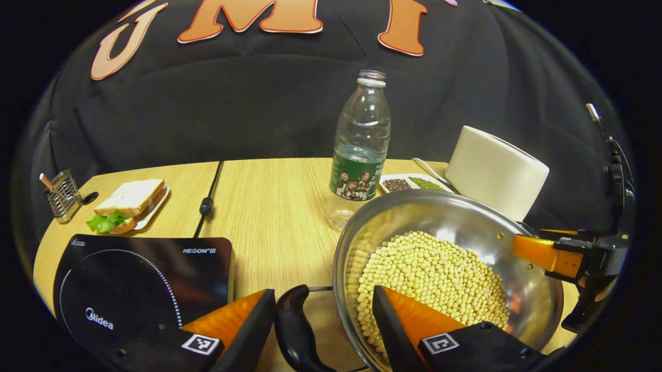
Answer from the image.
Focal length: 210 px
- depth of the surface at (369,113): 19.9 centimeters
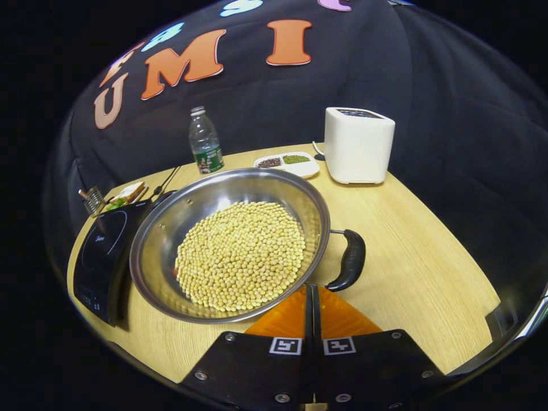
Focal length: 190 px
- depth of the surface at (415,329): 10.9 centimeters
